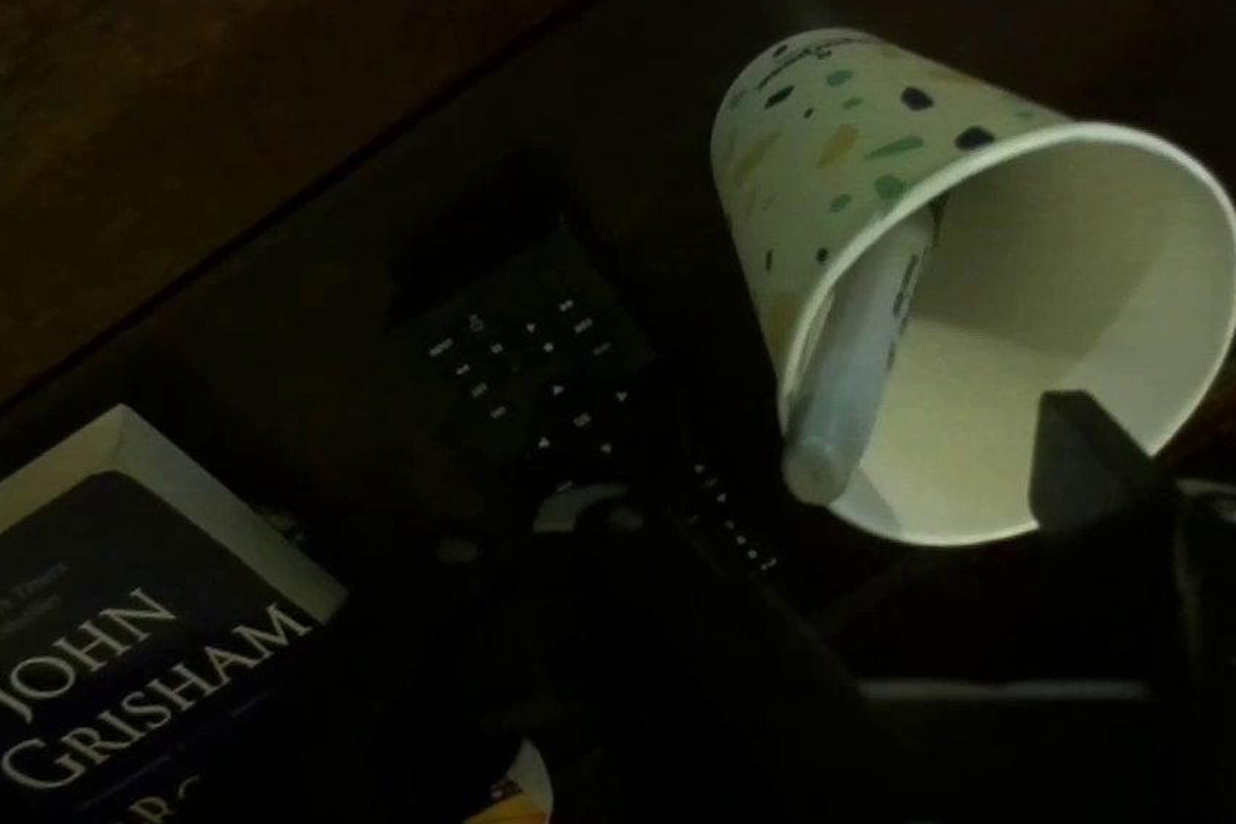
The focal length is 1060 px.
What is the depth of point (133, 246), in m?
0.260
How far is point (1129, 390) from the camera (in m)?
0.217
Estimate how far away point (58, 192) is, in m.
0.250
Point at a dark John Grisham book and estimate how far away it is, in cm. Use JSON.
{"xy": [71, 634], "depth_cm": 27.9}
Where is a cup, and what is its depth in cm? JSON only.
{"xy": [1083, 280], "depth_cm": 22.4}
